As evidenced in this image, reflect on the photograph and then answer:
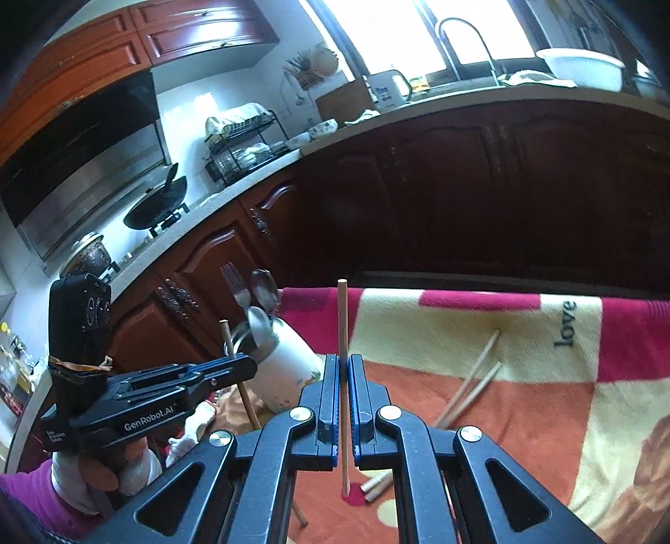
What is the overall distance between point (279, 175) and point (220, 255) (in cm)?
42.4

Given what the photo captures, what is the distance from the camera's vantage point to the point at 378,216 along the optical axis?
106.7cm

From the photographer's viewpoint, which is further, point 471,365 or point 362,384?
point 471,365

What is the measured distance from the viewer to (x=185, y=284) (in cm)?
74.2

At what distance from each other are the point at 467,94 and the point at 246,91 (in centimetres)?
149.0

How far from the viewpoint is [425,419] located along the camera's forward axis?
10.01 inches

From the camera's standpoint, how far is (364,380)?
0.321 feet

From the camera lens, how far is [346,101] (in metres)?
1.181

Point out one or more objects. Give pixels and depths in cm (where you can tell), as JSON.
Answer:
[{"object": "blanket", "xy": [481, 376], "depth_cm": 25.3}, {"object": "pale chopstick", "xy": [341, 317]}]

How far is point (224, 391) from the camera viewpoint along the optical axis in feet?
1.453

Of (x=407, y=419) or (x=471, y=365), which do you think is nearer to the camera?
(x=407, y=419)

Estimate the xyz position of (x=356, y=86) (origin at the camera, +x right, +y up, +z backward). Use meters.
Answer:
(0.106, 1.181, -1.092)

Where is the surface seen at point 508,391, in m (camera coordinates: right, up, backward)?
(0.186, -0.102, -0.223)

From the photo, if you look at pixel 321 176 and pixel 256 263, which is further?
pixel 321 176

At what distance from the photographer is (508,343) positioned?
246mm

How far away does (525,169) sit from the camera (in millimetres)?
574

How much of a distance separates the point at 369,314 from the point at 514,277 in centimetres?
84.0

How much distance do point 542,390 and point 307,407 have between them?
0.262 meters
